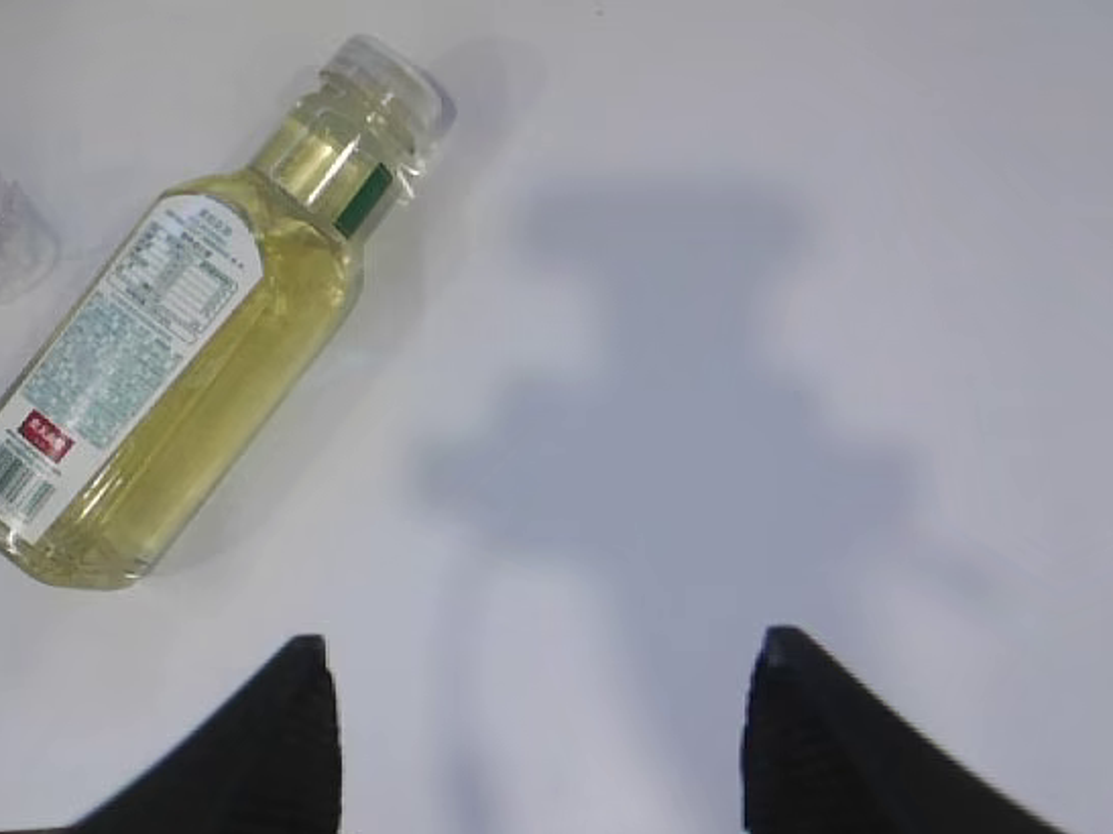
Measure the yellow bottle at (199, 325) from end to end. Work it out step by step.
Physical size ≈ 20.3 cm
Endpoints: (14, 562), (406, 63)
Size in pixels = √((406 - 14)² + (562 - 63)²) = 635 px
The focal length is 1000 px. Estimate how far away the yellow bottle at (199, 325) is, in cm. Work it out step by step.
Distance from the camera = focal length × physical size / size in pixels = 1000 × 20.3 / 635 = 32.0 cm
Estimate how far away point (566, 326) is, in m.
0.360
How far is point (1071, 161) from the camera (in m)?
0.346
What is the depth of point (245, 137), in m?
0.387
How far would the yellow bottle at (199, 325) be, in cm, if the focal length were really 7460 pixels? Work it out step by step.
Distance from the camera = focal length × physical size / size in pixels = 7460 × 20.3 / 635 = 238.5 cm
